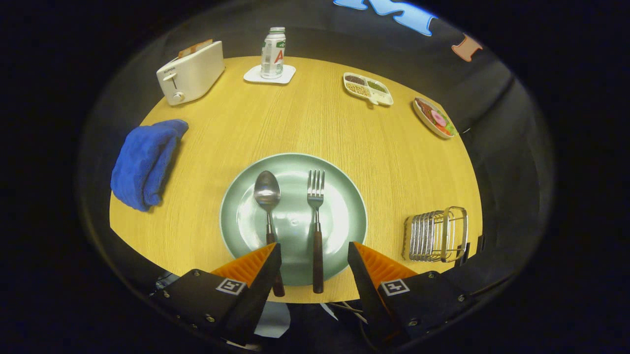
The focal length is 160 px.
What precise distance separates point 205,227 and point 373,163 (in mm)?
338

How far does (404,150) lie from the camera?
34.7 centimetres

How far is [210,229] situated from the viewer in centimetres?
19.9

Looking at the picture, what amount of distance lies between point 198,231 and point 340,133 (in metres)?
0.34

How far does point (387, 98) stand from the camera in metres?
0.41

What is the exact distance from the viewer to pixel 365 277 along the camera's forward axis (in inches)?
3.46

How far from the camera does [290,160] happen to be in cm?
24.5

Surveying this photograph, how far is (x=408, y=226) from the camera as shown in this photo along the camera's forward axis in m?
0.26

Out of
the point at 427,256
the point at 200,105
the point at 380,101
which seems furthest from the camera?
the point at 380,101

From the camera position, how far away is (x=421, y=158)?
1.162ft

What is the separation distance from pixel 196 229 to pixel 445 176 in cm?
61.1

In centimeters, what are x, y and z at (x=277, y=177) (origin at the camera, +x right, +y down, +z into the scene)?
(-6.5, -0.3, 24.2)

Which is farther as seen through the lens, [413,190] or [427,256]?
[413,190]

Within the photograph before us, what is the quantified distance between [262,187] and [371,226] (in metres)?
0.20

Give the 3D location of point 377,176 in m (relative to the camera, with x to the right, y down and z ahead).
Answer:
(0.114, -0.006, 0.298)

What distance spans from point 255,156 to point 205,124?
16.7 centimetres

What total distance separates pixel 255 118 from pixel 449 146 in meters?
0.63

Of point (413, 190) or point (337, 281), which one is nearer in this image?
point (337, 281)

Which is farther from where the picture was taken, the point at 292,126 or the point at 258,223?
the point at 292,126

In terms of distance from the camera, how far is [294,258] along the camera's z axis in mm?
206

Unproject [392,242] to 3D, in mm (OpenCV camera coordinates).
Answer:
(138, 137, 255)

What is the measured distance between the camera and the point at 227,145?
254mm

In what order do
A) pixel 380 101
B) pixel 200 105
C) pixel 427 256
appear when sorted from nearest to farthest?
pixel 427 256 < pixel 200 105 < pixel 380 101
